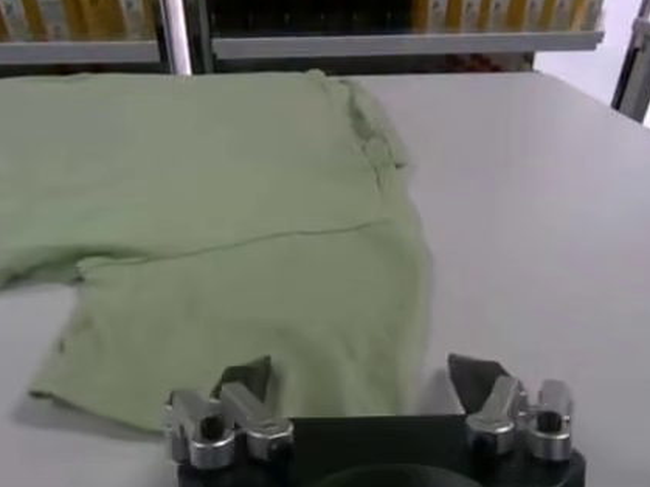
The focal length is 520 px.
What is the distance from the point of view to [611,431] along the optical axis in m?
0.203

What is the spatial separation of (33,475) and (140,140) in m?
0.317

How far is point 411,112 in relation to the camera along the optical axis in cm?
51.8

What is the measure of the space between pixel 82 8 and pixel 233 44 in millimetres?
289

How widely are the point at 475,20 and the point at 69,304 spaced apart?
110.2 cm

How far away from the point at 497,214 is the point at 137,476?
0.891ft

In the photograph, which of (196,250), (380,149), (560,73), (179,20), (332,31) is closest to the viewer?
(196,250)

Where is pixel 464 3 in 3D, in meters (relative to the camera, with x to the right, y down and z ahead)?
(0.302, -0.515, 1.104)

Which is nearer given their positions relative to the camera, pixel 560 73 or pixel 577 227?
pixel 577 227

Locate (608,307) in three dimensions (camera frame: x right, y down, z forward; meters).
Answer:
(0.154, 0.035, 0.269)

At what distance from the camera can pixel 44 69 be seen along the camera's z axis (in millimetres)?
1177

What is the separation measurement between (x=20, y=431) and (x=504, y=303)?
231 mm

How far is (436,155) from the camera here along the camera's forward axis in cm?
43.2

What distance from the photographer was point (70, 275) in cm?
29.2

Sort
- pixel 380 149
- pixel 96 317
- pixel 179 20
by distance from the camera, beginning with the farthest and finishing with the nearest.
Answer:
pixel 179 20 → pixel 380 149 → pixel 96 317

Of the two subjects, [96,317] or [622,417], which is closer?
[622,417]

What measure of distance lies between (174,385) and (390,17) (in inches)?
42.05

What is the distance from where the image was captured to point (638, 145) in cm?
45.8

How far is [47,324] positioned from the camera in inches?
10.15

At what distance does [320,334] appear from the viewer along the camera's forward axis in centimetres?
24.6

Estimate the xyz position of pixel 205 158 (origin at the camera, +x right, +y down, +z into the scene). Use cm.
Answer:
(-9.5, -6.8, 42.1)

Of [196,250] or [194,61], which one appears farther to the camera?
[194,61]

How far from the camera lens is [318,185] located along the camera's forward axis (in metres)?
0.381
